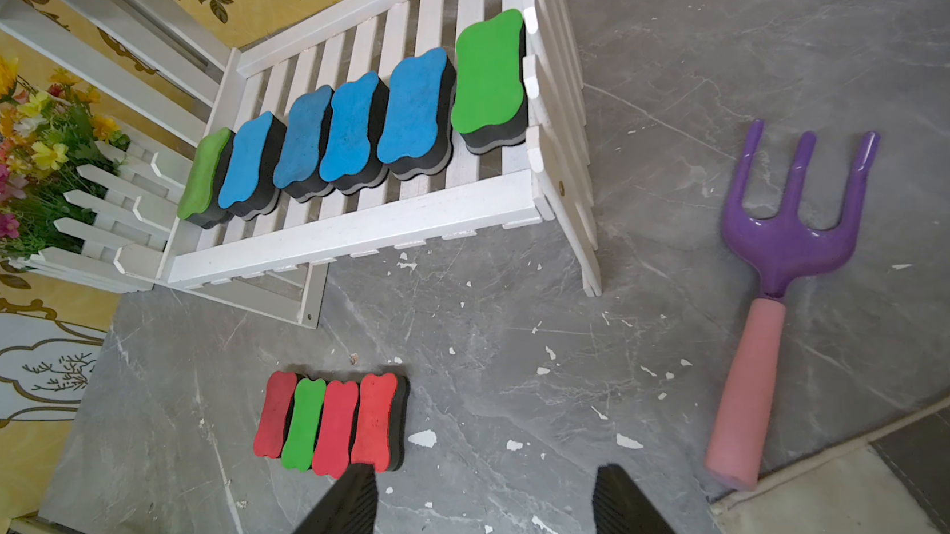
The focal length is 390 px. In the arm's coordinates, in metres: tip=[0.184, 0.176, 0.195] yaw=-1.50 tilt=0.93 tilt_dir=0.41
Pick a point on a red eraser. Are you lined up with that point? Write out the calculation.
Red eraser: pixel (269, 442)
Spot straight below the gripper: (598, 456)
Gap right in the picture ~ -0.288 m
Gap up in the picture ~ 0.005 m
Picture right, in the arm's axes = (cos(yaw), sin(yaw)) = (cos(-1.50), sin(-1.50)) = (0.071, -0.997)
Picture up, in the arm's axes = (-sin(yaw), cos(yaw)) = (0.997, 0.071)
Move = gap right * picture right + gap up * picture up = -0.288 * (0.071, -0.997) + 0.005 * (0.997, 0.071) = (-0.015, 0.287) m
New position = tip + move = (0.184, 0.176) + (-0.015, 0.287) = (0.169, 0.463) m
Distance to move = sqrt((-0.015)**2 + 0.287**2) = 0.287 m
Lined up (within 0.02 m)? 0.287 >= 0.02, so no
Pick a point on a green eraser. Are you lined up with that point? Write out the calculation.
Green eraser: pixel (311, 387)
Spot straight below the gripper: (598, 456)
Gap right in the picture ~ -0.246 m
Gap up in the picture ~ 0.049 m
Picture right, in the arm's axes = (cos(yaw), sin(yaw)) = (cos(-1.50), sin(-1.50)) = (0.071, -0.997)
Picture up, in the arm's axes = (-sin(yaw), cos(yaw)) = (0.997, 0.071)
Move = gap right * picture right + gap up * picture up = -0.246 * (0.071, -0.997) + 0.049 * (0.997, 0.071) = (0.031, 0.249) m
New position = tip + move = (0.184, 0.176) + (0.031, 0.249) = (0.215, 0.425) m
Distance to move = sqrt(0.031**2 + 0.249**2) = 0.251 m
Lined up (within 0.02 m)? 0.251 >= 0.02, so no
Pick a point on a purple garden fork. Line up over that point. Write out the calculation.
Purple garden fork: pixel (791, 251)
Spot straight below the gripper: (598, 456)
Gap right in the picture ~ 0.133 m
Gap up in the picture ~ 0.113 m
Picture right, in the arm's axes = (cos(yaw), sin(yaw)) = (cos(-1.50), sin(-1.50)) = (0.071, -0.997)
Picture up, in the arm's axes = (-sin(yaw), cos(yaw)) = (0.997, 0.071)
Move = gap right * picture right + gap up * picture up = 0.133 * (0.071, -0.997) + 0.113 * (0.997, 0.071) = (0.122, -0.125) m
New position = tip + move = (0.184, 0.176) + (0.122, -0.125) = (0.306, 0.051) m
Distance to move = sqrt(0.122**2 + (-0.125)**2) = 0.175 m
Lined up before moving (within 0.02 m)? 0.175 >= 0.02, so no
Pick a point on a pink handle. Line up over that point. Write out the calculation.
Pink handle: pixel (734, 454)
Spot straight below the gripper: (598, 456)
Gap right in the picture ~ 0.076 m
Gap up in the picture ~ 0.004 m
Picture right, in the arm's axes = (cos(yaw), sin(yaw)) = (cos(-1.50), sin(-1.50)) = (0.071, -0.997)
Picture up, in the arm's axes = (-sin(yaw), cos(yaw)) = (0.997, 0.071)
Move = gap right * picture right + gap up * picture up = 0.076 * (0.071, -0.997) + 0.004 * (0.997, 0.071) = (0.009, -0.075) m
New position = tip + move = (0.184, 0.176) + (0.009, -0.075) = (0.193, 0.101) m
Distance to move = sqrt(0.009**2 + (-0.075)**2) = 0.076 m
Lined up before moving (within 0.02 m)? 0.076 >= 0.02, so no
